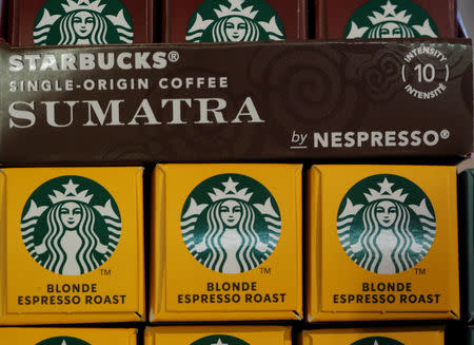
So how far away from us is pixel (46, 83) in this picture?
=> 0.191 m
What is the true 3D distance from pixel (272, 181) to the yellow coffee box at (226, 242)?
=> 0.019 m
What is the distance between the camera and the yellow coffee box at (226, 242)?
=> 0.188 m
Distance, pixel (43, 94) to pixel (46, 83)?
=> 0.003 m
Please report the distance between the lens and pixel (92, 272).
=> 0.187 m
